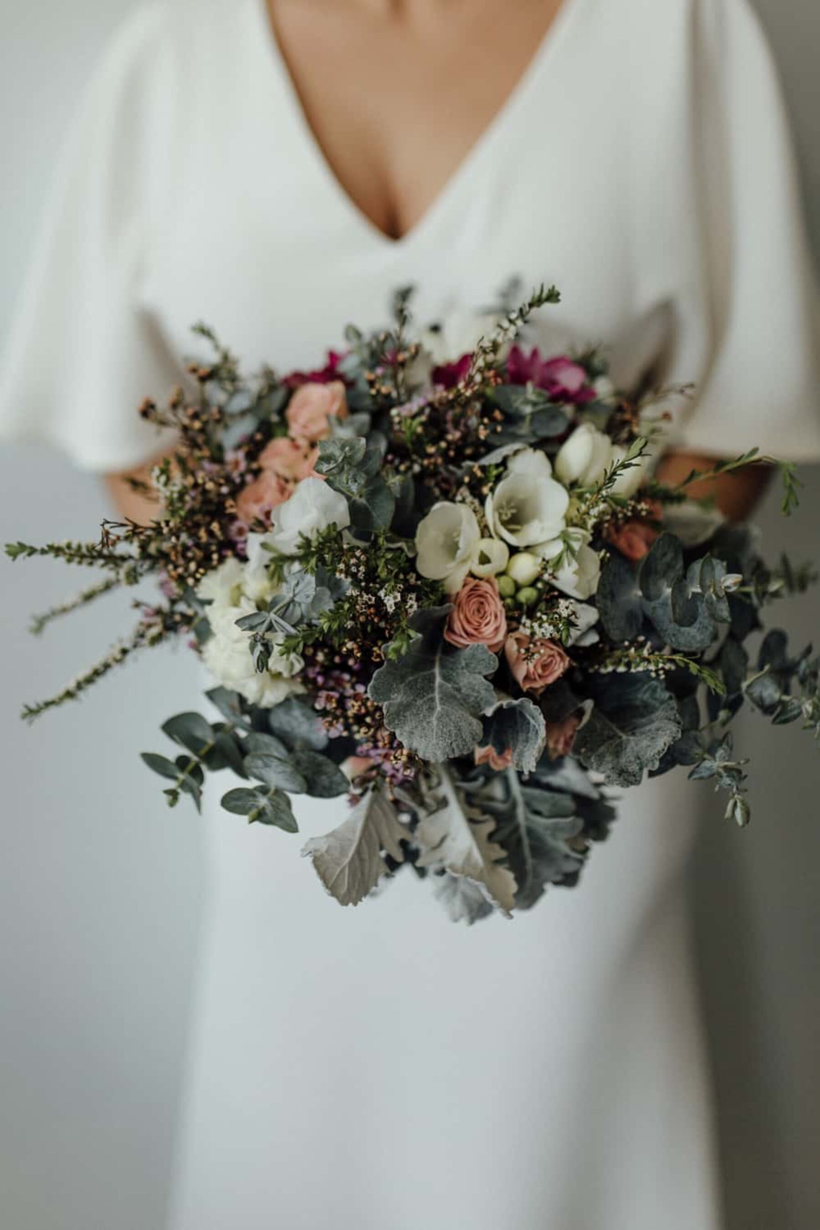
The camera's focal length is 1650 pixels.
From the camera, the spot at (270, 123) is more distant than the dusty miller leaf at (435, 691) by 0.4 m.
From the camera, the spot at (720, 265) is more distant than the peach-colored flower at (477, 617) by 0.4 m.
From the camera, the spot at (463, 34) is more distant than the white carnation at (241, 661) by 0.4 m.
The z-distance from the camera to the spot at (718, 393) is 1.4 m.
